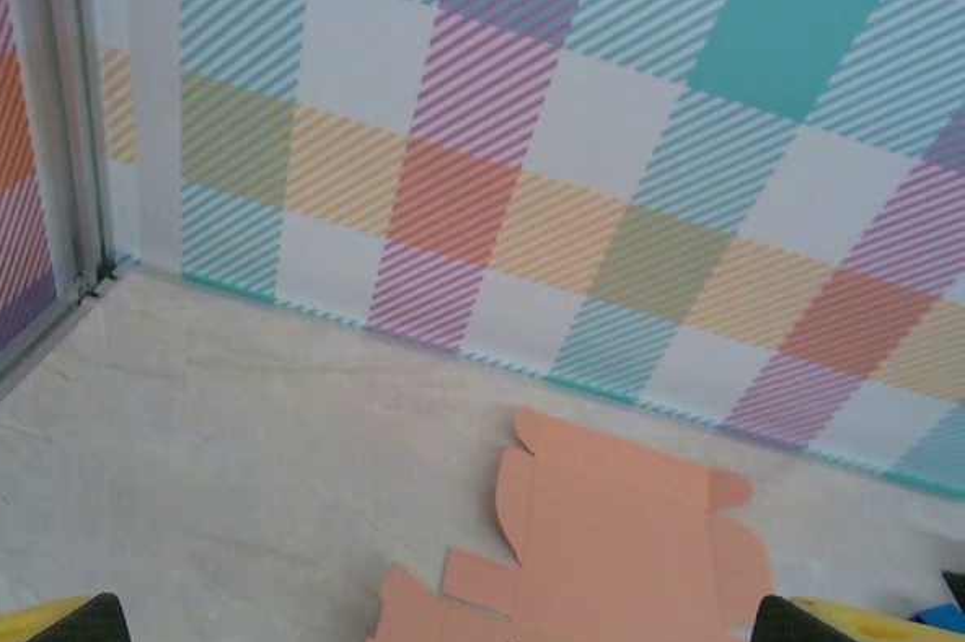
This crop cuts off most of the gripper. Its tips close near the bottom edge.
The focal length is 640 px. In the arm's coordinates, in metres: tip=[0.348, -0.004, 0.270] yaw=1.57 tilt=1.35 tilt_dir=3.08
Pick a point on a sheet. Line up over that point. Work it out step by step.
Sheet: at (607, 600)
Spot straight below the gripper: below the image
Gap right in the image ~ 0.181 m
Gap up in the image ~ 0.185 m
Image right, in the arm's axes = (cos(yaw), sin(yaw)) = (cos(1.57), sin(1.57)) = (0.001, 1.000)
Image up, in the arm's axes = (-sin(yaw), cos(yaw)) = (-1.000, 0.001)
Move = gap right * image right + gap up * image up = 0.181 * (0.001, 1.000) + 0.185 * (-1.000, 0.001) = (-0.185, 0.181) m
Goal = tip + move = (0.348, -0.004) + (-0.185, 0.181) = (0.163, 0.177) m
Distance to move = sqrt((-0.185)**2 + 0.181**2) = 0.259 m
Lined up before moving (within 0.02 m)? 0.259 >= 0.02, so no
